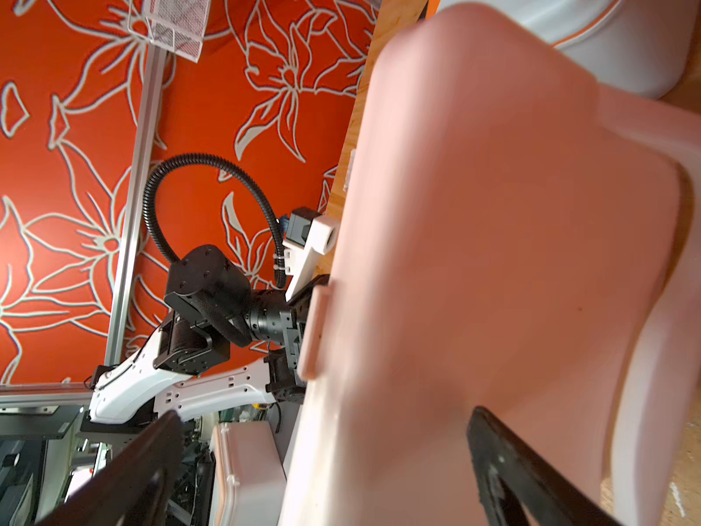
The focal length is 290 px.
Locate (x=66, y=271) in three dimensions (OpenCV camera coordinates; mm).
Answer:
(-612, 17, 583)

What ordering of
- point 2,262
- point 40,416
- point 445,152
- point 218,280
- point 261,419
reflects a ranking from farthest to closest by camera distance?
point 261,419, point 40,416, point 2,262, point 218,280, point 445,152

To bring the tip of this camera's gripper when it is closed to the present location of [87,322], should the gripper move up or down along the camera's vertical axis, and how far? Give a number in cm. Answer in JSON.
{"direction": "down", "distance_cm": 7.9}

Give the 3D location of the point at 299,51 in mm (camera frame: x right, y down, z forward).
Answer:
(-125, -469, 682)

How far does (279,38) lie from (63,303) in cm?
73.6

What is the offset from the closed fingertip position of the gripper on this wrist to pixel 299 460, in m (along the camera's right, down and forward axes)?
(-0.010, 0.013, 0.004)

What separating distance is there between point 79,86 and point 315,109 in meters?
0.483

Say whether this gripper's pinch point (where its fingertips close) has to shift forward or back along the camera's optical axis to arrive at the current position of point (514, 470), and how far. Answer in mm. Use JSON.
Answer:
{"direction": "back", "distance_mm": 18}

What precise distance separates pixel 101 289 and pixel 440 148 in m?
0.807

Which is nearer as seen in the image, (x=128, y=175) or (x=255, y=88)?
(x=128, y=175)

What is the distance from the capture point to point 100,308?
2.080ft

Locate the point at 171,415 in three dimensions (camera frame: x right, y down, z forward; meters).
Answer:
(-0.056, 0.044, 0.088)

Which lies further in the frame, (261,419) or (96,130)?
(261,419)

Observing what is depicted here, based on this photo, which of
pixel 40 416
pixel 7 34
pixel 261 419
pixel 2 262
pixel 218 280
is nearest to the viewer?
pixel 218 280

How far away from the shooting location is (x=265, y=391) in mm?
479

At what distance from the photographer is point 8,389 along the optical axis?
1.922 feet

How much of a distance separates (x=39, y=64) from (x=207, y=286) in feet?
1.943

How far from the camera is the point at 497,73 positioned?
0.268 ft

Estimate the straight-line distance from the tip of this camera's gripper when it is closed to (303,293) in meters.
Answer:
0.210

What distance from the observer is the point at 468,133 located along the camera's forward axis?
0.082m

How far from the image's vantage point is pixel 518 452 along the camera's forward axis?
78 mm

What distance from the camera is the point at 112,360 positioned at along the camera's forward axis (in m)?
0.670

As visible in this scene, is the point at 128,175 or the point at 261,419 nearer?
the point at 128,175

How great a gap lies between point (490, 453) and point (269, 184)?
73.4 centimetres

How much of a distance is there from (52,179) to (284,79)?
525 mm

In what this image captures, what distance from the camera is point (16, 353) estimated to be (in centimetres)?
58.1

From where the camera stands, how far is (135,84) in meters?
0.555
